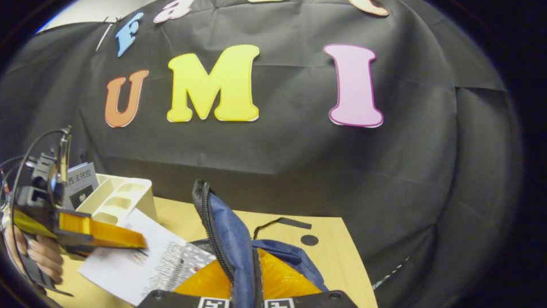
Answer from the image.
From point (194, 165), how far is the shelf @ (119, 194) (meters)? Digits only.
0.289
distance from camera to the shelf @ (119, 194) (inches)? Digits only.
14.0
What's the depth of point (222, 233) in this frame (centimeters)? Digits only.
11.0
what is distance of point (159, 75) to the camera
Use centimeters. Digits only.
58.3
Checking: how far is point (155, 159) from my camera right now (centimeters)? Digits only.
62.9
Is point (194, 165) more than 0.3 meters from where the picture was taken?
yes
